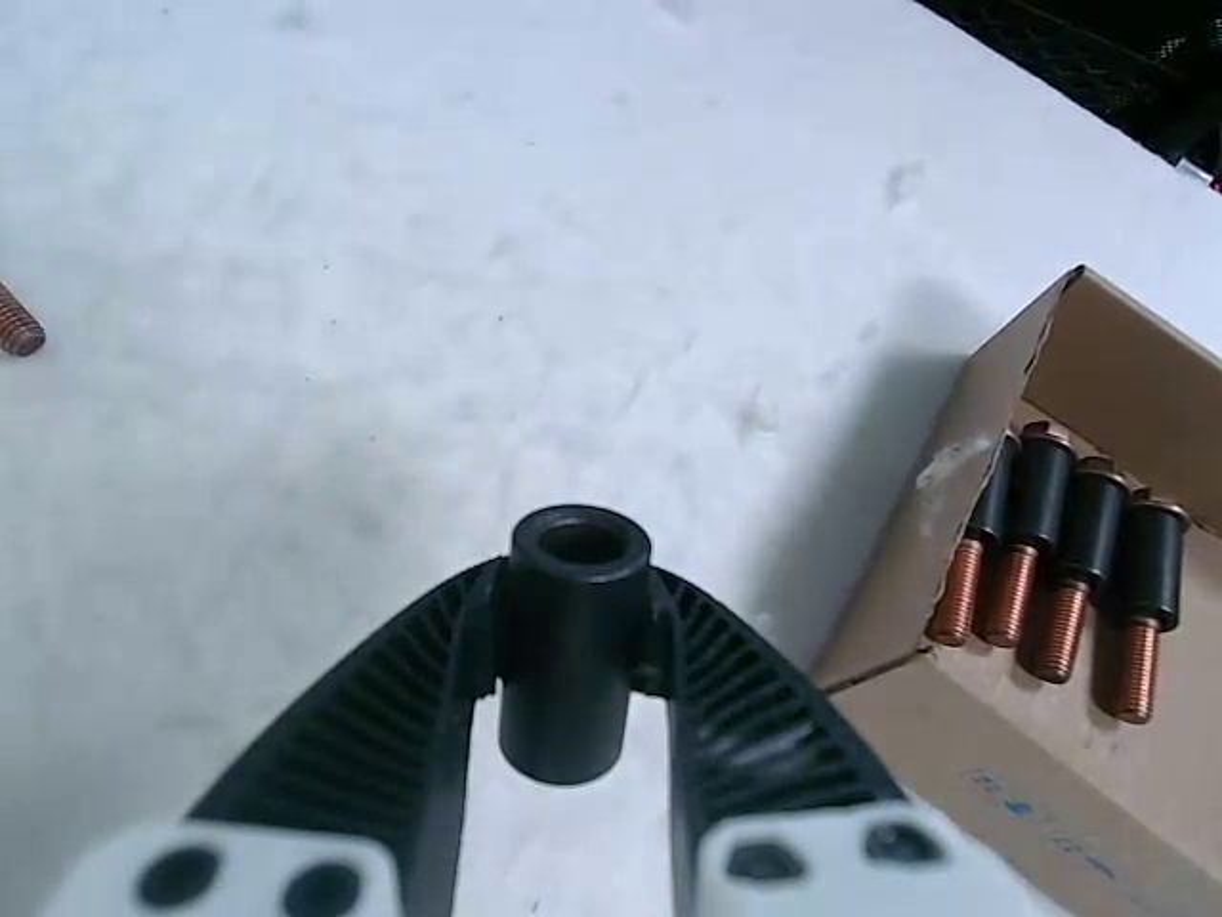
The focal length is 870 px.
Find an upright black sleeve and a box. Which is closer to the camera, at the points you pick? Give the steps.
Upright black sleeve: pixel (569, 652), depth ≈ 12.1 cm
Box: pixel (993, 767), depth ≈ 19.1 cm
Depths: 12.1 < 19.1
Closer to the camera: upright black sleeve
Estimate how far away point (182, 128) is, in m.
0.252
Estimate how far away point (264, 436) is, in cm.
21.5
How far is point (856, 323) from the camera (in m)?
0.286
